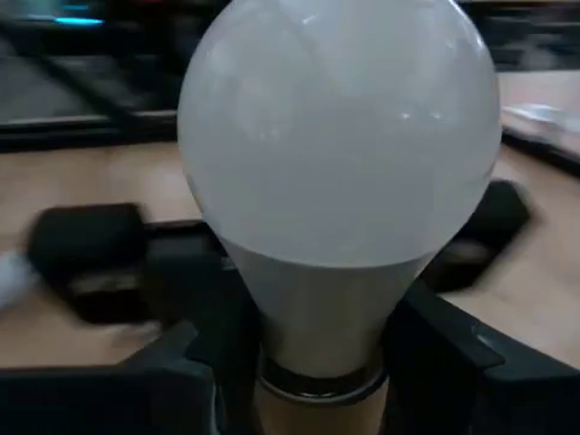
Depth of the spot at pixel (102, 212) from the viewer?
14.1 centimetres.

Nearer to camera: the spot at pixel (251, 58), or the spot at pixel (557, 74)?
The spot at pixel (251, 58).

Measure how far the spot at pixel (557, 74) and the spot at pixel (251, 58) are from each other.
134.5 centimetres.

